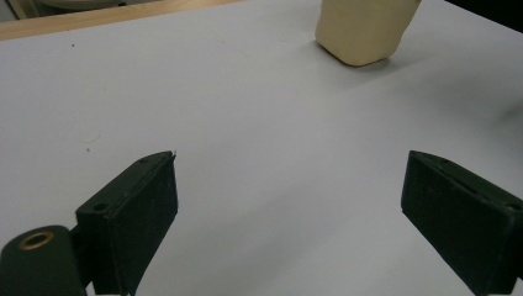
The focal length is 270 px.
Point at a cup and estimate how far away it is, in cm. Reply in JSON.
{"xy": [364, 31], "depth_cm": 27.1}
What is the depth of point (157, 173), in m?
0.08
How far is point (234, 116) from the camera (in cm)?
23.9
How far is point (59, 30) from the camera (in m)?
0.34
